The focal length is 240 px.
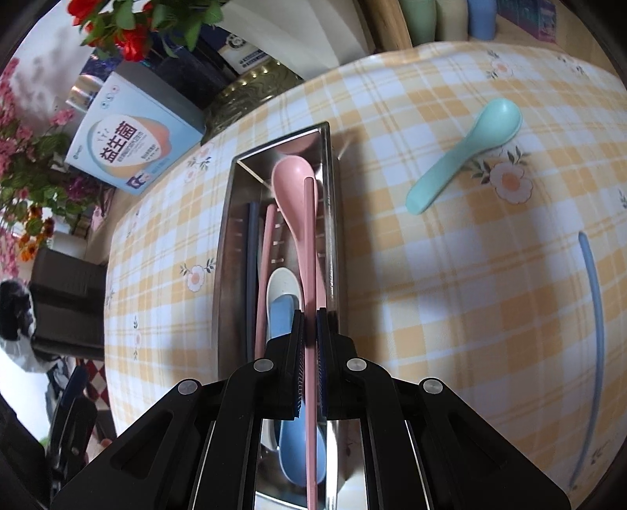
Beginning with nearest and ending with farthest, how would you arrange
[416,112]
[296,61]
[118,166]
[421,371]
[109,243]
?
[421,371]
[416,112]
[296,61]
[118,166]
[109,243]

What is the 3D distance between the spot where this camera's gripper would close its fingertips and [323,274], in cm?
3.1

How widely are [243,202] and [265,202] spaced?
0.080 feet

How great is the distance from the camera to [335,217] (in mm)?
149

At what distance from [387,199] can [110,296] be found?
524 millimetres

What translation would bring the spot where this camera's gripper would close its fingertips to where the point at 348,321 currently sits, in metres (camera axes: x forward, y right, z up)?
(0.031, 0.025, -0.005)

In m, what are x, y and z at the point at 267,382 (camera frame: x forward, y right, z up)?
(0.072, -0.014, -0.040)

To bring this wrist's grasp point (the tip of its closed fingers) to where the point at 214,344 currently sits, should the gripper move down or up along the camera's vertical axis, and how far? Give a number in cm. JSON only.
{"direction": "down", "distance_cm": 2.3}

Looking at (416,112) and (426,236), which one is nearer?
(426,236)

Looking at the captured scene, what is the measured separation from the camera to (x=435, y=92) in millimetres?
172

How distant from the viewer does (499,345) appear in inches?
4.37

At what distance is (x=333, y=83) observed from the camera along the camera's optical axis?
0.729 ft

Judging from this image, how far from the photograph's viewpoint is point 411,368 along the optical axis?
0.134m

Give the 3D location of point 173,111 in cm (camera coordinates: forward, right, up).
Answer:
(31.1, -23.4, 25.7)

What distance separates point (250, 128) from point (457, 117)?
9.48 inches

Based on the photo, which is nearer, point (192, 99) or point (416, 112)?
point (416, 112)

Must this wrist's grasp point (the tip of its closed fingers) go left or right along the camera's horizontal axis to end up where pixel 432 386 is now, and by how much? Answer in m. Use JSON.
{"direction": "right", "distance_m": 0.039}

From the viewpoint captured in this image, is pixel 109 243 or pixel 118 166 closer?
pixel 118 166

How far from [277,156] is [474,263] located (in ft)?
0.581

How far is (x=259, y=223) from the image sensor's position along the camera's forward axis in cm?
20.9

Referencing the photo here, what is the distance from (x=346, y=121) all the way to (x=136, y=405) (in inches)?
18.83

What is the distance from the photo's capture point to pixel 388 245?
0.162 meters

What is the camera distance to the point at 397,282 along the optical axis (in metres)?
0.153

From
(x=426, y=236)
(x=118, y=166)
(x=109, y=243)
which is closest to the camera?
(x=426, y=236)

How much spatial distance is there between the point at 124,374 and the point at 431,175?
1.605 ft

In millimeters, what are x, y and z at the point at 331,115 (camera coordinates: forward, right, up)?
(217, 23, 150)

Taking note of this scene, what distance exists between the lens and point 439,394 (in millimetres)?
60
